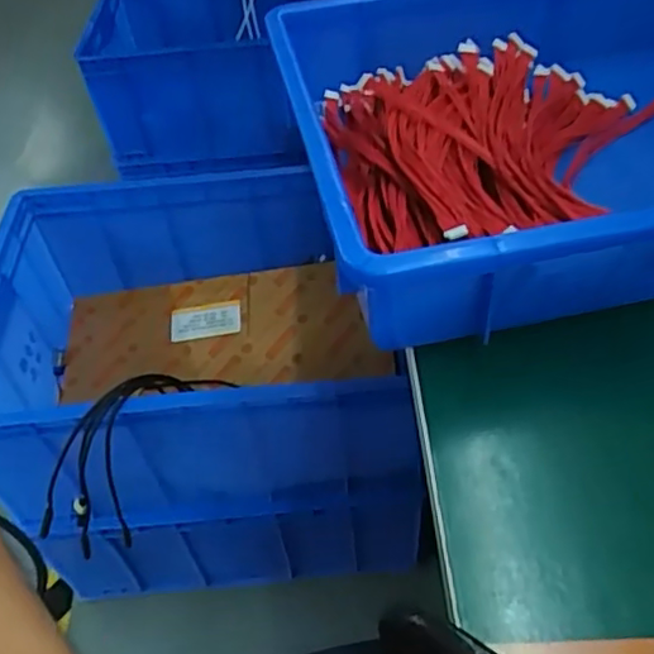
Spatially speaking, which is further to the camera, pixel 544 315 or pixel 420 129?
pixel 420 129

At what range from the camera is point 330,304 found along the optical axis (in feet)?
3.203

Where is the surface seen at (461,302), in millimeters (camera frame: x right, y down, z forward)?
(67, -12, 354)

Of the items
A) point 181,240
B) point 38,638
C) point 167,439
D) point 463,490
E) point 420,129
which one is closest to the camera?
point 38,638

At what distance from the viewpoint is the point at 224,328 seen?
0.995 metres

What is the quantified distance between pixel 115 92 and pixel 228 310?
637mm

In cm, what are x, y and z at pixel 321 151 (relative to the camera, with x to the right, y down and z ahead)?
(-0.3, -8.9, 36.2)

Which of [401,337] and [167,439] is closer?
[401,337]

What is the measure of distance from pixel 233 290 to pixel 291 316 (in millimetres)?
99

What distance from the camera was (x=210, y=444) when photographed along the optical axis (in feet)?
2.653

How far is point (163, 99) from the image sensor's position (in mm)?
1395

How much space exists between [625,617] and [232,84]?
1.262m

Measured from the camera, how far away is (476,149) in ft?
1.419

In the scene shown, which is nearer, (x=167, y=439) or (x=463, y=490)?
(x=463, y=490)

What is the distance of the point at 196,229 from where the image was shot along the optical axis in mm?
1071

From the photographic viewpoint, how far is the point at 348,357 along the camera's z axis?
3.111 feet

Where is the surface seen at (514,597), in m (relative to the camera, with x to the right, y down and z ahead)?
(0.078, 0.112, 0.295)

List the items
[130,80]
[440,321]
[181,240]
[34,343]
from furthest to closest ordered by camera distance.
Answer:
[130,80], [181,240], [34,343], [440,321]

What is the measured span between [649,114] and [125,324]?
75.7 cm

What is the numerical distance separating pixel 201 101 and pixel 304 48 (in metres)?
0.918

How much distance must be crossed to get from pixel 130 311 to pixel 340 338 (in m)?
0.318

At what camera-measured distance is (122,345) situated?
1.018 meters

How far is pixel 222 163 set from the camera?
4.672 ft
